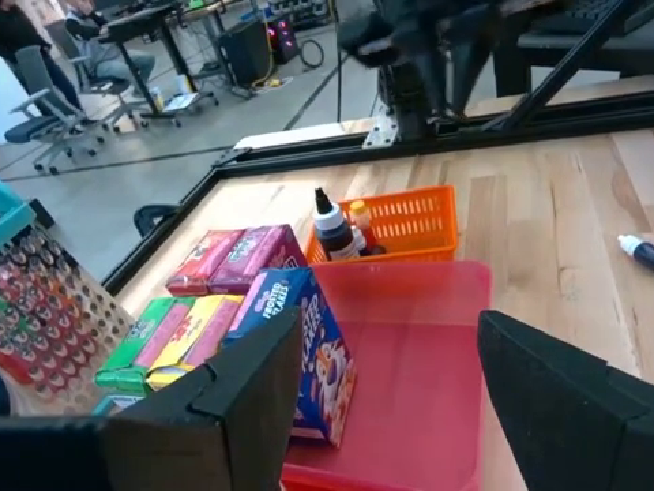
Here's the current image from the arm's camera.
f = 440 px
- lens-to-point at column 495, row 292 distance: 16.0 inches.
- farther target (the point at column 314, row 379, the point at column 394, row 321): The point at column 394, row 321.
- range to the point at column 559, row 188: 19.7 inches.
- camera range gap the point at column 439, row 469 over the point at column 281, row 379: 8.3 inches.
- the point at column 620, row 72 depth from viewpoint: 26.5 inches.
